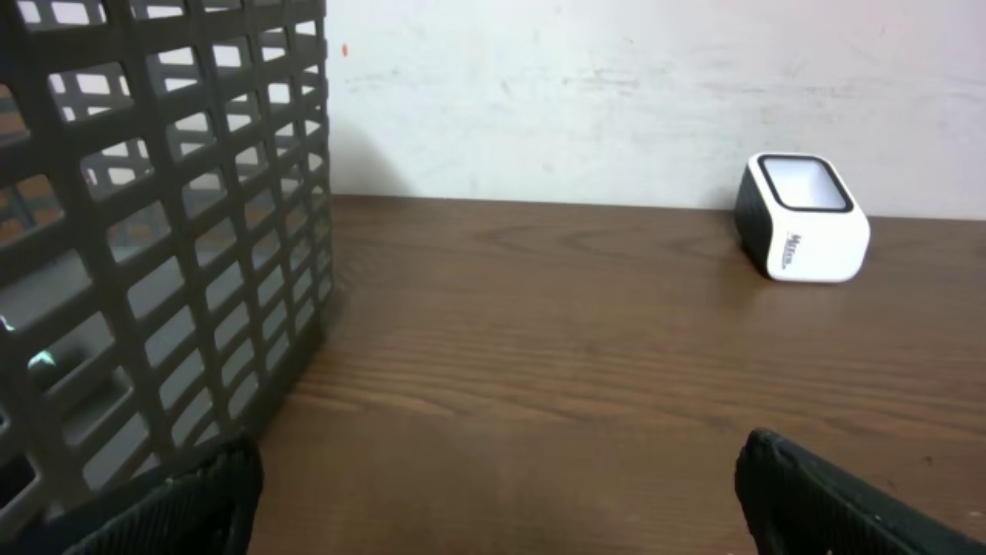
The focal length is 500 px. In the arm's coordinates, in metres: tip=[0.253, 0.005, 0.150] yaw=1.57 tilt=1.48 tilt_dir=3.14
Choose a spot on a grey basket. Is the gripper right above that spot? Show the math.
Grey basket: pixel (165, 238)
Spot straight below the gripper: below the picture
Offset right in the picture ~ -0.122 m
Offset up in the picture ~ 0.102 m
Picture right, in the arm's axes = (cos(yaw), sin(yaw)) = (cos(1.57), sin(1.57)) = (0.001, 1.000)
Picture up, in the arm's axes = (-sin(yaw), cos(yaw)) = (-1.000, 0.001)
Move = offset right * picture right + offset up * picture up = -0.122 * (0.001, 1.000) + 0.102 * (-1.000, 0.001) = (-0.102, -0.122) m
Goal = tip + move = (0.253, 0.005) + (-0.102, -0.122) = (0.151, -0.117) m
Length of the move = sqrt((-0.102)**2 + (-0.122)**2) = 0.159 m
Lined up (within 0.02 m)? 0.159 >= 0.02, so no
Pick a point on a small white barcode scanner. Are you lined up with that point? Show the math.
Small white barcode scanner: pixel (803, 225)
Spot straight below the gripper: below the picture
Offset right in the picture ~ 0.273 m
Offset up in the picture ~ 0.333 m
Picture right, in the arm's axes = (cos(yaw), sin(yaw)) = (cos(1.57), sin(1.57)) = (0.001, 1.000)
Picture up, in the arm's axes = (-sin(yaw), cos(yaw)) = (-1.000, 0.001)
Move = offset right * picture right + offset up * picture up = 0.273 * (0.001, 1.000) + 0.333 * (-1.000, 0.001) = (-0.333, 0.273) m
Goal = tip + move = (0.253, 0.005) + (-0.333, 0.273) = (-0.080, 0.278) m
Length of the move = sqrt((-0.333)**2 + 0.273**2) = 0.431 m
Lined up (within 0.02 m)? 0.431 >= 0.02, so no
